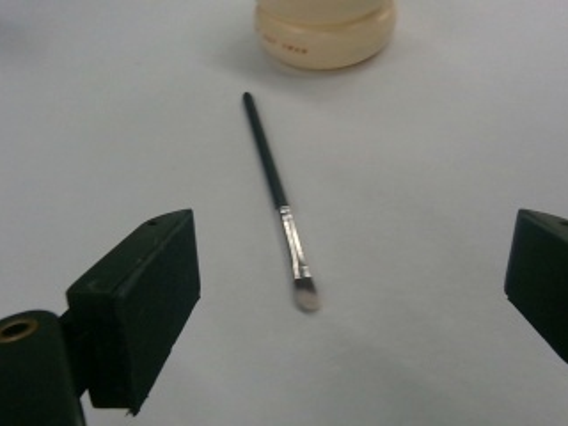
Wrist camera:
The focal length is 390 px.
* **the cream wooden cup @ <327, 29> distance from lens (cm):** 23.9
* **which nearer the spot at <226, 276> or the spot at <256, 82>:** spot at <226, 276>
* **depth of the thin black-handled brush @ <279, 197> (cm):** 20.3
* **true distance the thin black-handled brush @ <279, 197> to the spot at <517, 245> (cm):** 12.9
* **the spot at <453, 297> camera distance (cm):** 16.3
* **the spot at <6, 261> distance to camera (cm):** 20.4
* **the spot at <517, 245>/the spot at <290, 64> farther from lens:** spot at <290, 64>
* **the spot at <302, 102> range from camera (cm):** 25.2
